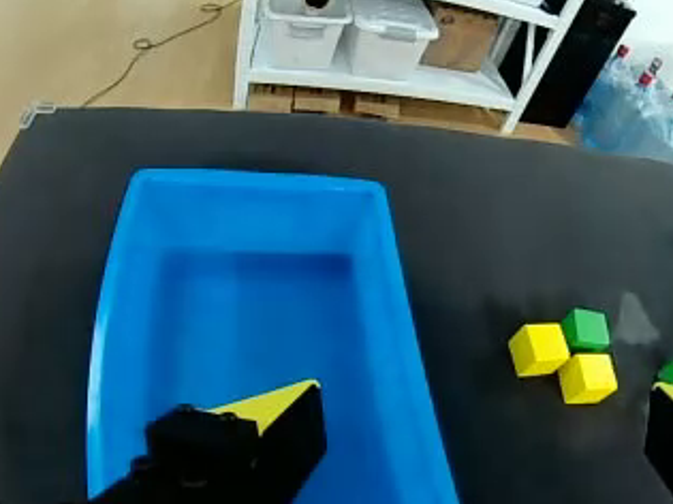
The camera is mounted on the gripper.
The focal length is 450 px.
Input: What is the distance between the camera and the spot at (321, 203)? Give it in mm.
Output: 301
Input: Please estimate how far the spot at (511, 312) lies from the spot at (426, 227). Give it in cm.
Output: 10
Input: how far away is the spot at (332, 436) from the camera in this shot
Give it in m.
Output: 0.26
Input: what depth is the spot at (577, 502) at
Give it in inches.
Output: 10
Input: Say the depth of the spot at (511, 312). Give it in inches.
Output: 13
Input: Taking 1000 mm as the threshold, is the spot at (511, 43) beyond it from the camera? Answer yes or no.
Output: yes
